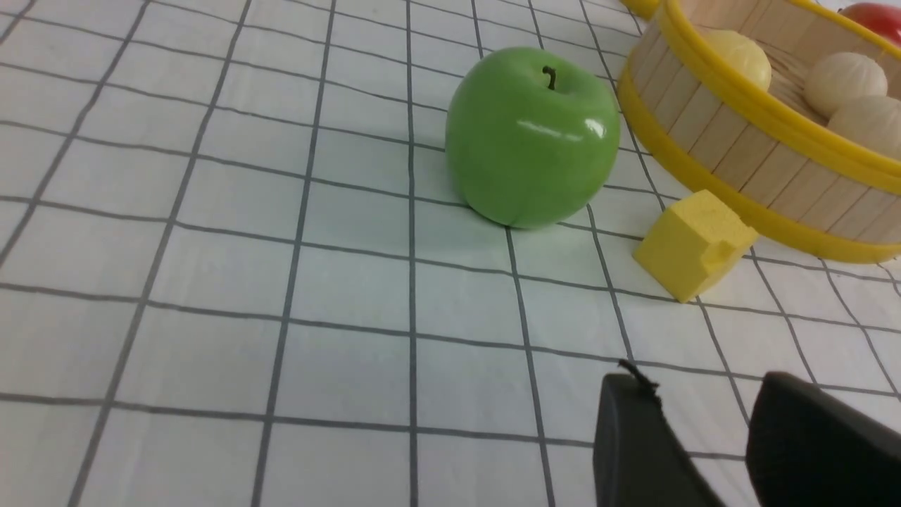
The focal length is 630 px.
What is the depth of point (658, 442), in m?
0.093
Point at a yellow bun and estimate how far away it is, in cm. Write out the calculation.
Location: (733, 46)
Opposite edges: (716, 30), (771, 78)
Span in pixels = √((771 − 716)² + (78 − 30)²) = 73 px
Real span ≈ 4.3 cm
Distance from the camera = focal length × real span / span in pixels = 630 × 4.3 / 73 = 37.1 cm
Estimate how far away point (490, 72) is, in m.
0.273
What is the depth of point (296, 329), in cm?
23.3
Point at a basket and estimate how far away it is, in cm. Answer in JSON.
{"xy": [740, 139], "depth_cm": 34.4}
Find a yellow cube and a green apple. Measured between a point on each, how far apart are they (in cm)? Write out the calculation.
Yellow cube: at (699, 240), depth ≈ 28.7 cm
Green apple: at (533, 115), depth ≈ 26.3 cm
Gap in the image plane ≈ 9.3 cm
Depth gap = 28.7 − 26.3 = 2.4 cm
Distance = √(gap in the image plane² + depth gap²) = √(9.3² + 2.4²) = 9.6 cm
